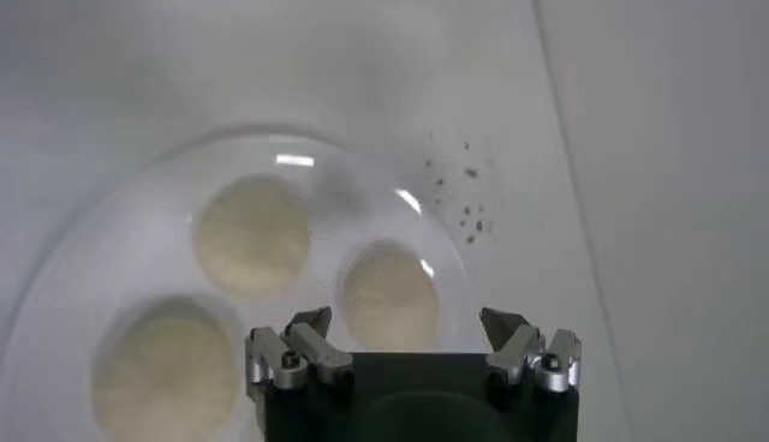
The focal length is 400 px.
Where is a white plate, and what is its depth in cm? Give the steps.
Position in the image: (121, 266)
Edge pixels: (189, 149), (240, 365)
Size in the image = √((240 − 189)² + (365 − 149)²) = 222 px
True size ≈ 15.8 cm
Distance = focal length × true size / size in the image = 400 × 15.8 / 222 = 28.5 cm
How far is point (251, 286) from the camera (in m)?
0.297
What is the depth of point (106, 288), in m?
0.253
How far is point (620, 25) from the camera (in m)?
0.479
